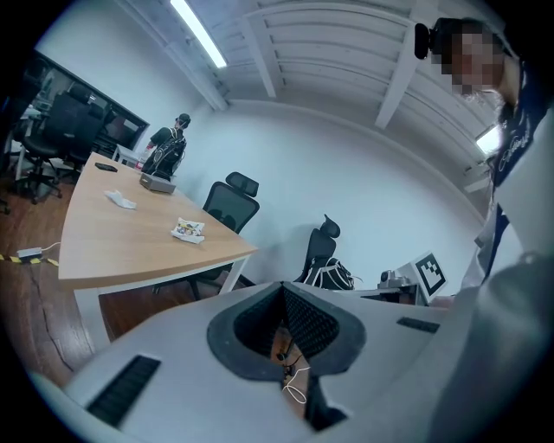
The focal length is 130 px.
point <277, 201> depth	164.1 centimetres
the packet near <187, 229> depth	41.3 centimetres
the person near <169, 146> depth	114.5 centimetres
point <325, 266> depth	90.6 centimetres
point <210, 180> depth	191.2 centimetres
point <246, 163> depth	180.7 centimetres
